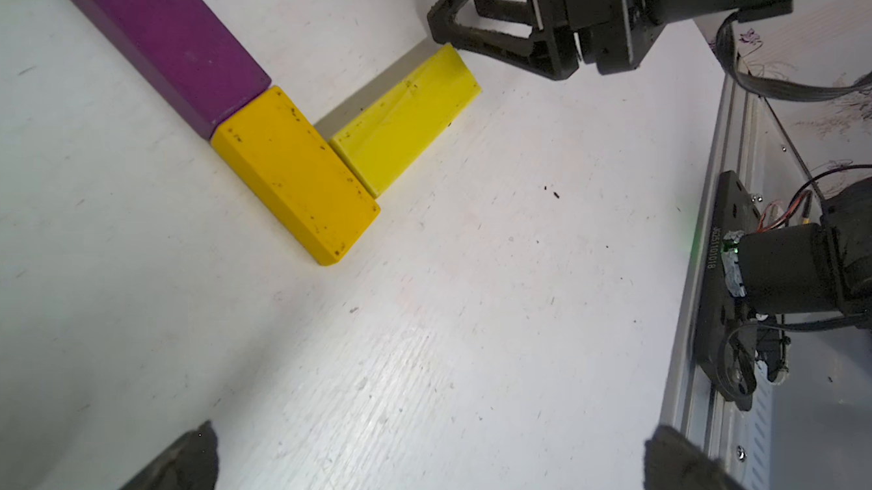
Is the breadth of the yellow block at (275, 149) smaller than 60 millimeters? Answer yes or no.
Yes
